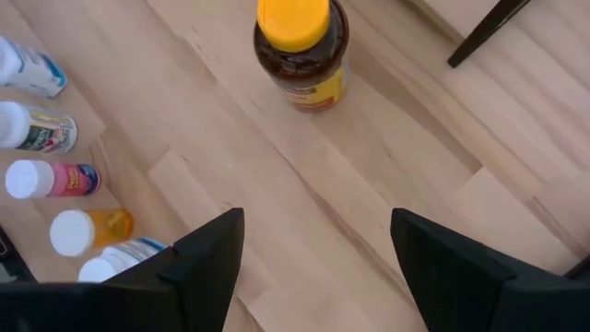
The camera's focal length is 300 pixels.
The yellow cap at (293, 19), as compared with the white bottle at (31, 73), is found further to the right in the image.
Relative to the yellow cap at (293, 19), the white bottle in camera depth is farther.
